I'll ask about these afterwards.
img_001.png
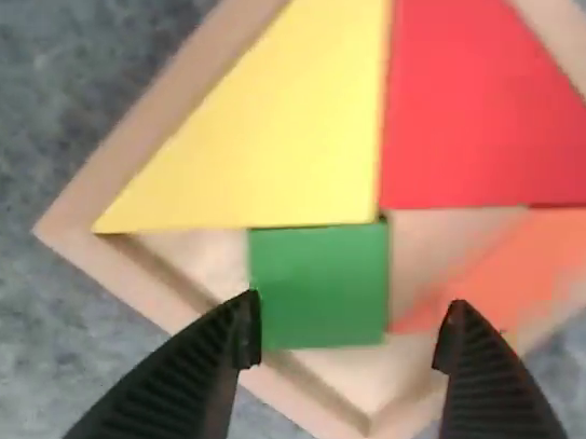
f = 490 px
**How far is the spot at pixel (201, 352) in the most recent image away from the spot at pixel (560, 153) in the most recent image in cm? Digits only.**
10.0

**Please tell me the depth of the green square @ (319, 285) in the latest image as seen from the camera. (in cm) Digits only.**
13.2

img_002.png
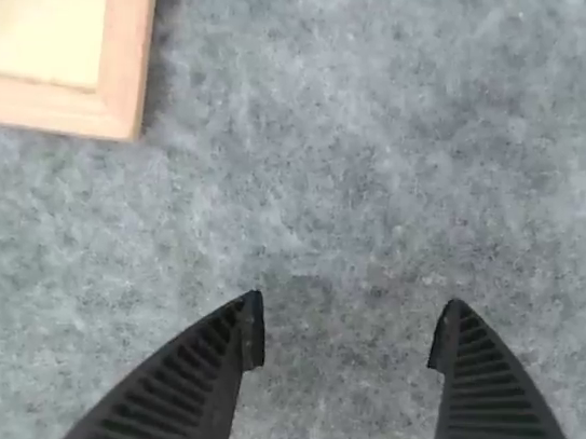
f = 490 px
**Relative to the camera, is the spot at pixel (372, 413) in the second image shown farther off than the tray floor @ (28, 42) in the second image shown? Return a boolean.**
True

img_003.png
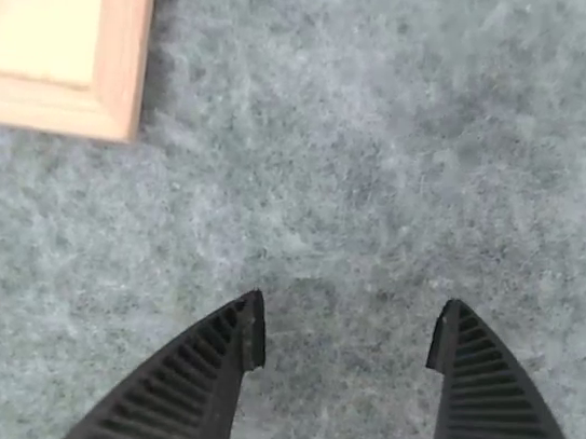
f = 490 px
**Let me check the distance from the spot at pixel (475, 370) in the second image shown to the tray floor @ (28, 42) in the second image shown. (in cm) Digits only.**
12.2

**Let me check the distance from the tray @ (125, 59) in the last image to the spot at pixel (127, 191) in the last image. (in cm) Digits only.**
3.0

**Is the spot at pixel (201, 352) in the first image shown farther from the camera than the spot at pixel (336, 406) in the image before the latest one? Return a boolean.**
False

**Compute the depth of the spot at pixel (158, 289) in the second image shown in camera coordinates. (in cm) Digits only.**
12.7

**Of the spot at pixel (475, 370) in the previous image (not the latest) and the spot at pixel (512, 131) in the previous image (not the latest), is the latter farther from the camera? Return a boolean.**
True

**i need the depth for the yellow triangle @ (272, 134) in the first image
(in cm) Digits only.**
11.7

